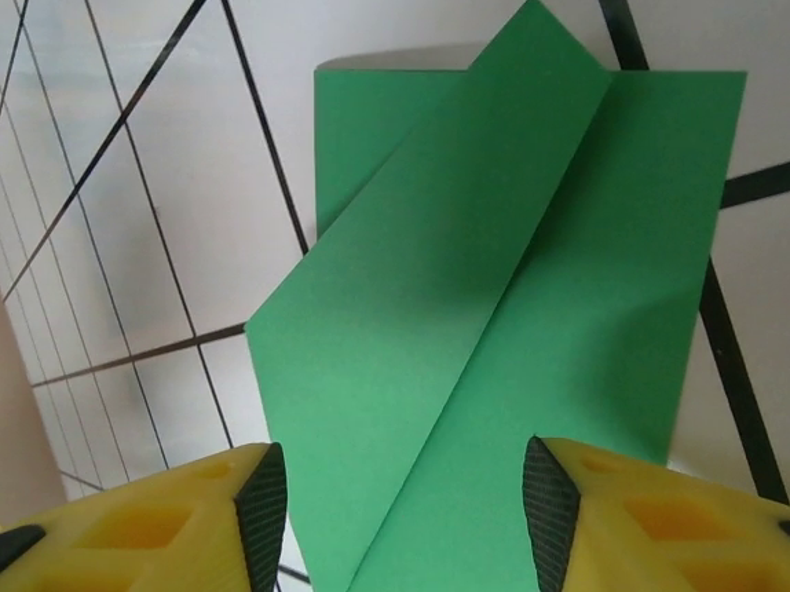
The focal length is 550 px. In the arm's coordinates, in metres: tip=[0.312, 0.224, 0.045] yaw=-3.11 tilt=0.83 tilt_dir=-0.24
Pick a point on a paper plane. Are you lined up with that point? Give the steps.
Paper plane: pixel (503, 291)
Spot straight below the gripper: (511, 402)
Gap right in the picture: about 0.001 m
Gap up in the picture: about 0.026 m
Picture right, in the arm's axes = (cos(yaw), sin(yaw)) = (cos(-3.11), sin(-3.11)) = (-1.000, -0.032)
Picture up, in the arm's axes = (-sin(yaw), cos(yaw)) = (0.032, -1.000)
Move = gap right * picture right + gap up * picture up = 0.001 * (-1.000, -0.032) + 0.026 * (0.032, -1.000) = (0.000, -0.026) m
Target = tip + move = (0.312, 0.224) + (0.000, -0.026) = (0.312, 0.198) m
Distance to move = sqrt(0.000^2 + (-0.026)^2) = 0.026 m
Lined up (within 0.02 m)? 0.026 >= 0.02, so no
